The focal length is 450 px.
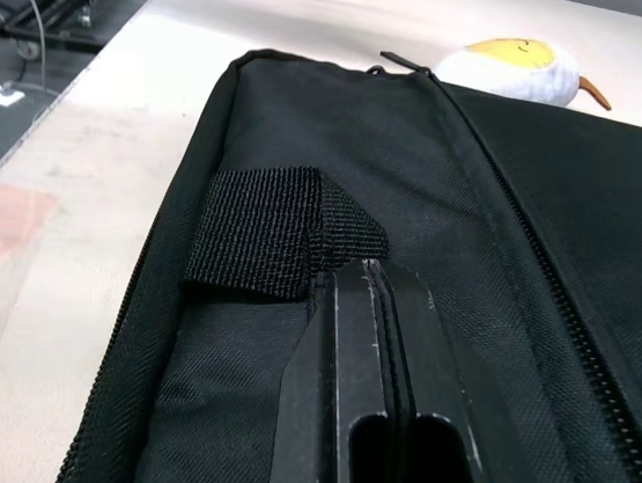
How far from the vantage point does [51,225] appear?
0.20m

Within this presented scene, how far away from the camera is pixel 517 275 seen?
0.11 m

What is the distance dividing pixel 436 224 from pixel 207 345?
0.228ft

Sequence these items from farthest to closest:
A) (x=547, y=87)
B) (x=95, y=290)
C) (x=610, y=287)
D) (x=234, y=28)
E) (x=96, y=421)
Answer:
(x=234, y=28) → (x=547, y=87) → (x=95, y=290) → (x=610, y=287) → (x=96, y=421)

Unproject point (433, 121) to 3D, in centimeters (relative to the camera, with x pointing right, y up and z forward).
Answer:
(4.5, 4.8, 18.0)

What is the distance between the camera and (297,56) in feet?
0.73

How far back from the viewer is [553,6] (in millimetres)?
550

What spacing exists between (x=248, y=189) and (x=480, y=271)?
0.07 m

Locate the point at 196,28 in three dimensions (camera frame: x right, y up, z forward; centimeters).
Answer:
(-9.7, 16.6, 35.2)

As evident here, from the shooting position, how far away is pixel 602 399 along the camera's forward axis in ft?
0.28

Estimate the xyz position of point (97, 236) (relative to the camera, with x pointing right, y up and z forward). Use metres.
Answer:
(-0.095, 0.002, 0.195)

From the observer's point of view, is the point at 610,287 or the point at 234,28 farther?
the point at 234,28

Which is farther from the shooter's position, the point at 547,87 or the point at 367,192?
the point at 547,87

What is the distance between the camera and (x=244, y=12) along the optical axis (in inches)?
15.26

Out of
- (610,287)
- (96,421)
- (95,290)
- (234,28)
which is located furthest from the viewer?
(234,28)

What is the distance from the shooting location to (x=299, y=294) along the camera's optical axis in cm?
10.9

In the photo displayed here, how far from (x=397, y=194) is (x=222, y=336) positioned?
68mm

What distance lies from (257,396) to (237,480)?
0.02 m

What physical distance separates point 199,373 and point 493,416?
60 mm

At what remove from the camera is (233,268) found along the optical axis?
11.2 centimetres

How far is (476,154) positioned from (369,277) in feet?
0.30

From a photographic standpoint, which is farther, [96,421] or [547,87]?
[547,87]

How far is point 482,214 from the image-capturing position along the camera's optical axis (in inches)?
5.17
